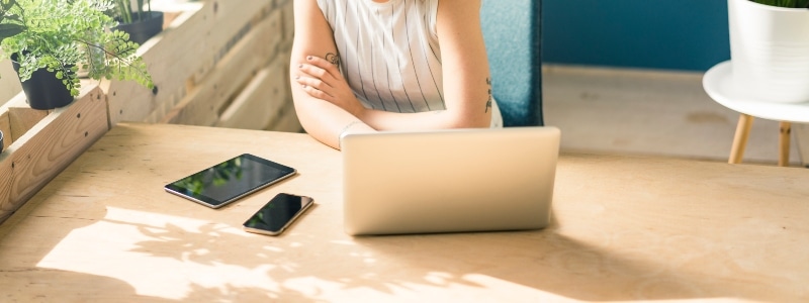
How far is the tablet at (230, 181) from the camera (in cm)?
141.5
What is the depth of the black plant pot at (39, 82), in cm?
147.2
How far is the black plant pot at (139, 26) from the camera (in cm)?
180.3
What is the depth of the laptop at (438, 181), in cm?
120.7
